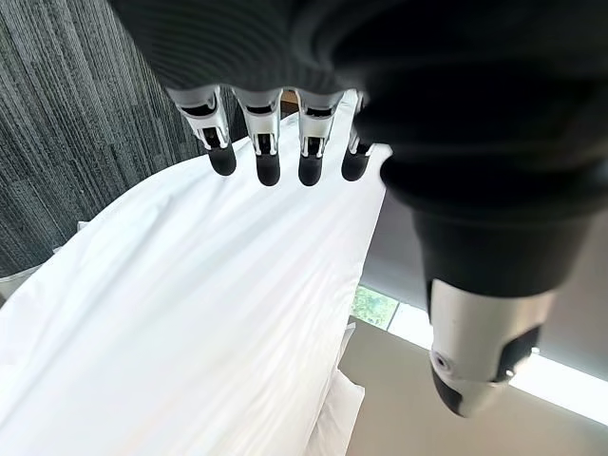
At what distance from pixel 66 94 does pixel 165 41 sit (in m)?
0.76

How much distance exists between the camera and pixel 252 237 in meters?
0.44

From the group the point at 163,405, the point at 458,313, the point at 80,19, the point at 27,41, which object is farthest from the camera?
the point at 80,19

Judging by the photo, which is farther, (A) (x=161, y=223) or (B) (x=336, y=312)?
(B) (x=336, y=312)

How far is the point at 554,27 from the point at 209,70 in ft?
0.21

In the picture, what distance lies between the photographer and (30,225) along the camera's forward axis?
2.055 ft

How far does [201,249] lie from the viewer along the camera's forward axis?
1.317 ft

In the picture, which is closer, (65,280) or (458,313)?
(458,313)

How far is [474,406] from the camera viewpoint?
83 millimetres

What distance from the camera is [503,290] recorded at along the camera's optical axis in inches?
2.38

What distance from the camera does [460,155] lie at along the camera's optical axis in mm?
52

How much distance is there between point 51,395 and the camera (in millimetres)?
260

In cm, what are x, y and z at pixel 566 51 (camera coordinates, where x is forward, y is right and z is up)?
(4.0, 3.5, 2.6)

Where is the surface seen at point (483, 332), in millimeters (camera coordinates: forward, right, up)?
(68, 39, -20)

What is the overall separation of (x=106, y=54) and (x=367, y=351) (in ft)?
5.46

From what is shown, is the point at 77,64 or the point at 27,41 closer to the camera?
the point at 27,41

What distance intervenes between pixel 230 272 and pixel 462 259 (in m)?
0.36

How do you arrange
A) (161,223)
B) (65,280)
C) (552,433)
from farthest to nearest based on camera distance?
1. (552,433)
2. (161,223)
3. (65,280)

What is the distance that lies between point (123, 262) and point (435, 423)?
5.189 ft

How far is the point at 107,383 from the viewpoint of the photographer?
0.28m

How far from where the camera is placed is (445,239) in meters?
0.06

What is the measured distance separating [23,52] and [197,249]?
51.9cm

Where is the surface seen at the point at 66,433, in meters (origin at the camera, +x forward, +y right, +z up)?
(0.247, -0.203, -0.158)
